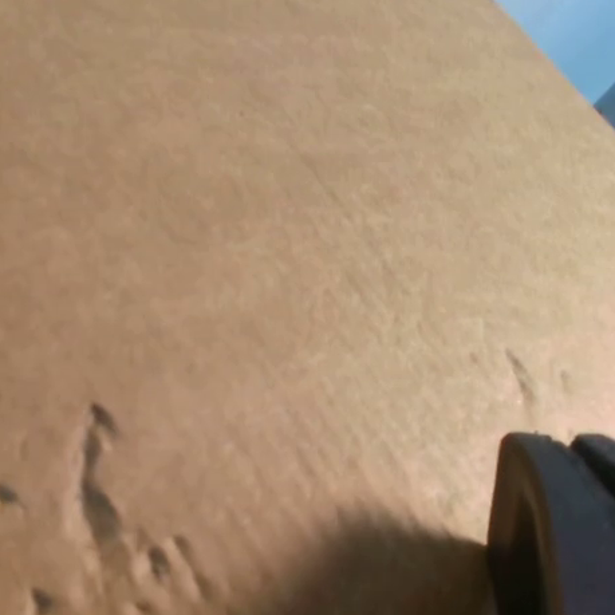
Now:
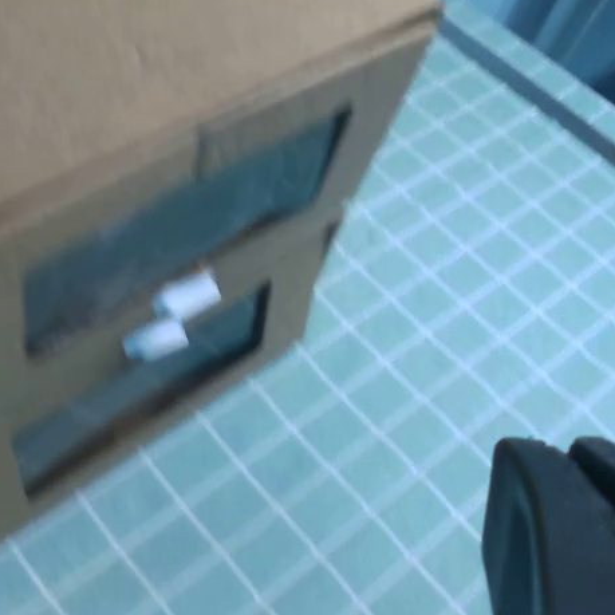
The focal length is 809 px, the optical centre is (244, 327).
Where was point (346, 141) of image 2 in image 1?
out of view
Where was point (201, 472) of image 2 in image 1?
out of view
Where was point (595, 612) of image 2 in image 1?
on the gripper
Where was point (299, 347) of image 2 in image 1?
out of view
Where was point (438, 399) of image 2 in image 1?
out of view
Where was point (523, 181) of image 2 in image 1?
hidden
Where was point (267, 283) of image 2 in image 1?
out of view
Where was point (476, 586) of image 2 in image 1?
out of view
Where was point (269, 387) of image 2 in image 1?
out of view
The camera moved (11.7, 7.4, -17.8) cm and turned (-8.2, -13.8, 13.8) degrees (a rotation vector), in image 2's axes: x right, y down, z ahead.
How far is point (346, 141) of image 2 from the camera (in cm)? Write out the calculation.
In image 1: out of view, so can't triangulate
Depth by eye ≈ 37.7 cm
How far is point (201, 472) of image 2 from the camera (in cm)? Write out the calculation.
In image 1: out of view, so can't triangulate
Depth by eye ≈ 50.7 cm
